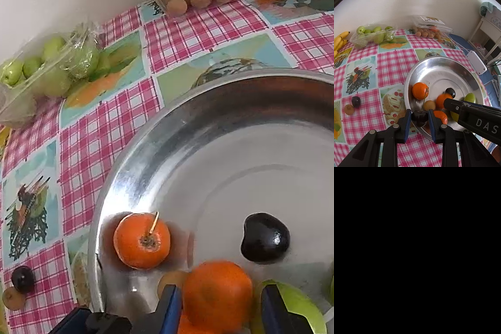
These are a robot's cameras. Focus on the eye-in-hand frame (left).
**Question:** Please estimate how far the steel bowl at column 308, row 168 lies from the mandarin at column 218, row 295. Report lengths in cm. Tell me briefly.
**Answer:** My estimate is 10.6 cm.

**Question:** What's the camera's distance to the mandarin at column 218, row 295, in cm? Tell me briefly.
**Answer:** 10.9 cm or so.

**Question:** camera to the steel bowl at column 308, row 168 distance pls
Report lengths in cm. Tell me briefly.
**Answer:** 16.2 cm.

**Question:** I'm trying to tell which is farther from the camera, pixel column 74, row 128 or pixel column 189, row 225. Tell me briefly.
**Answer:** Pixel column 74, row 128 is more distant.

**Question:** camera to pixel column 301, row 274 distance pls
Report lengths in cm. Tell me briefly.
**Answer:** Close to 13.7 cm.

